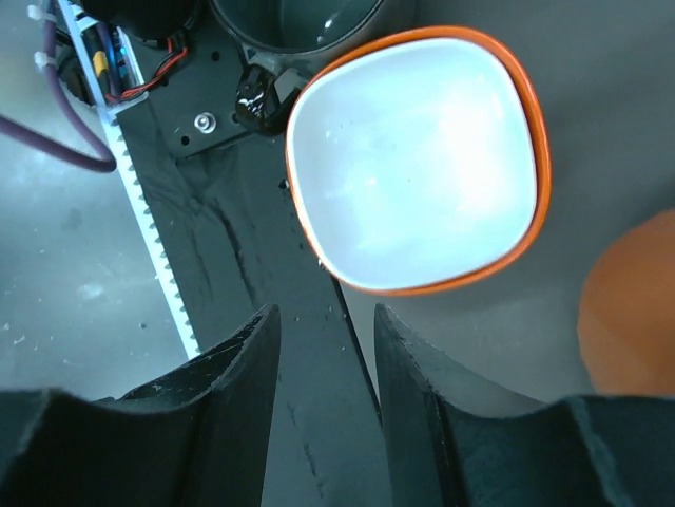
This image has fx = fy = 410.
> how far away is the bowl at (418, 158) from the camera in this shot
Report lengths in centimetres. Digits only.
20.2
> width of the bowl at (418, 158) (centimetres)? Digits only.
10.9
